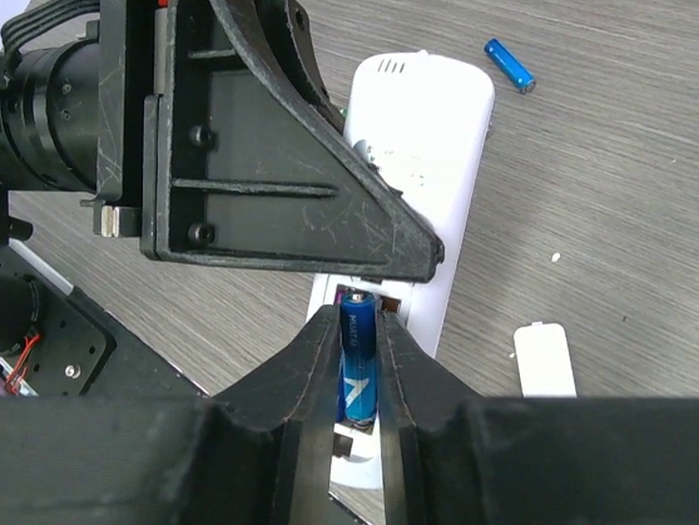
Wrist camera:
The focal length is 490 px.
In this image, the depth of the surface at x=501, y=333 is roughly 28 cm.
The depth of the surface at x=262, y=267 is 14 cm.
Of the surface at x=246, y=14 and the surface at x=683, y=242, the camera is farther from the surface at x=683, y=242.
